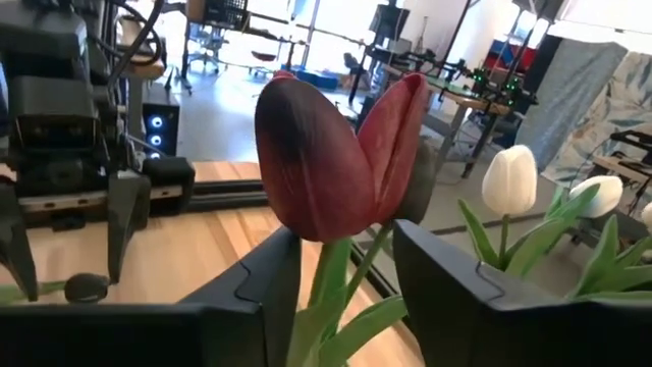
With image x growing to the right, if the target is the flower @ 510,176 and the gripper is at the long leaf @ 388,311, is the error (target x minus gripper x) positive or negative?
=> positive
If a cursor moved straight across the picture from left to right, would it pass the flower @ 510,176 before the long leaf?
=> no
If you cropped rows off the top of the photo one at a time, which of the long leaf or the flower @ 510,176 would disappear first?
=> the flower
